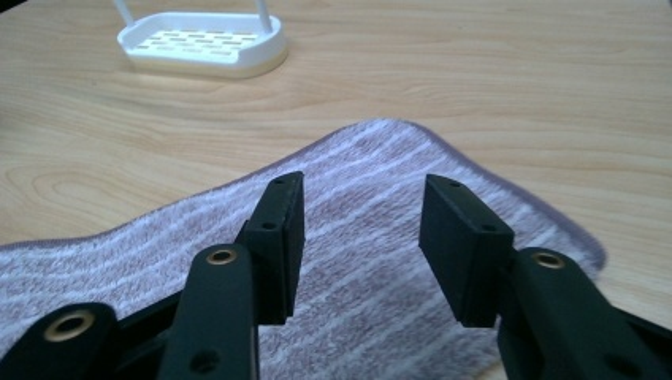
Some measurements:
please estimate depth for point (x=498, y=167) 18.5 cm
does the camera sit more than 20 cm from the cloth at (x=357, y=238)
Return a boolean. false
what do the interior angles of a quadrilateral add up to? they add up to 360 degrees.
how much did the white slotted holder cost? i can't tell what it cost from a photo.
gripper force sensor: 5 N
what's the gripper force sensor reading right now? it reads 5 N.
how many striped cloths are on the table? there's one striped cloth on the table.
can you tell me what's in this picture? a black two-fingered gripper is held over a greyish-purple striped cloth on a light wood-look surface, with a white slotted tray-like holder behind it.
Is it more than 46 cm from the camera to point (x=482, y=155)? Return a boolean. false
